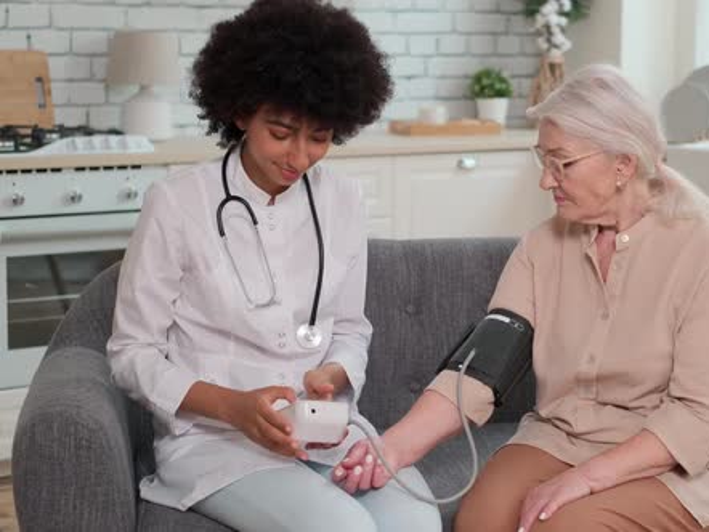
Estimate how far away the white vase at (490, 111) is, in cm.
555.1
